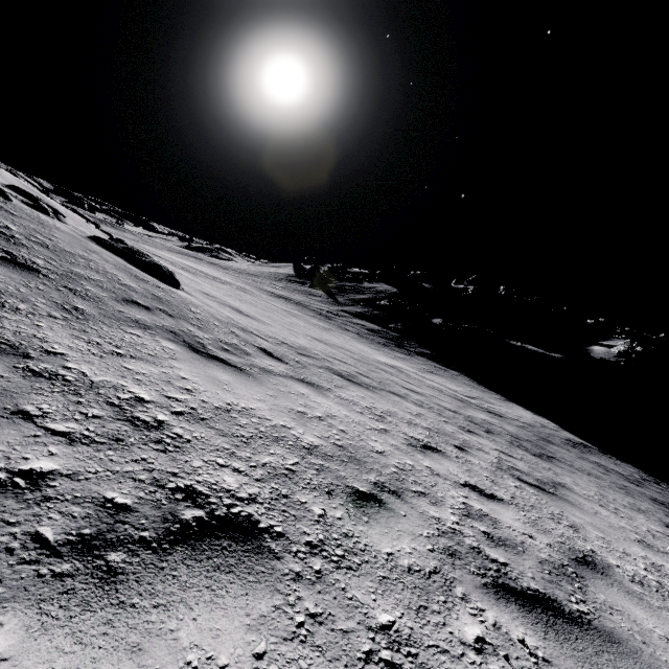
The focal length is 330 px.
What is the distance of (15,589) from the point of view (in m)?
1.08

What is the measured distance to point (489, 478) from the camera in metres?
5.09

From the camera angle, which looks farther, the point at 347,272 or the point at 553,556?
the point at 347,272

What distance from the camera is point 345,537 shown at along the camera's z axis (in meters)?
2.11

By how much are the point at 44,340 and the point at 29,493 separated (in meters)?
1.79

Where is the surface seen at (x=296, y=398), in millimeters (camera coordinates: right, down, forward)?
(-505, 851, 4426)

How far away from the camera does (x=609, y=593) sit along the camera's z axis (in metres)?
3.06

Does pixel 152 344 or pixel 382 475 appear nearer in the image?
pixel 382 475

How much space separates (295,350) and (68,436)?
21.7 ft

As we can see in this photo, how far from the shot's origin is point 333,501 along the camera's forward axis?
96.6 inches

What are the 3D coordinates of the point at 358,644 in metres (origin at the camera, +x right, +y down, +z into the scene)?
(0.10, 1.35, 1.45)

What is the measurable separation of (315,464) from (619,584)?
3.35 meters

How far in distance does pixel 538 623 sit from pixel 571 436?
1998 centimetres

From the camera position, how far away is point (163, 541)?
58.5 inches

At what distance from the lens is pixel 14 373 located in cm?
211

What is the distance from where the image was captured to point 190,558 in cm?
147

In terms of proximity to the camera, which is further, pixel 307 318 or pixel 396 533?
pixel 307 318

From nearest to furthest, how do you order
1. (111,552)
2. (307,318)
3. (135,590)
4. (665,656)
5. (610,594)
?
(135,590)
(111,552)
(665,656)
(610,594)
(307,318)

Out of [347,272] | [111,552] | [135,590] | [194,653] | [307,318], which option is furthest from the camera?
[347,272]

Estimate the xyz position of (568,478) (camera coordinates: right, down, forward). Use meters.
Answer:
(5.76, 3.54, 8.24)

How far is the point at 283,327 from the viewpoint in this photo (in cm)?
1251

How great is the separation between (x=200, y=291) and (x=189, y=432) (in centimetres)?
881

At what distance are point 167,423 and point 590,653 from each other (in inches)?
123
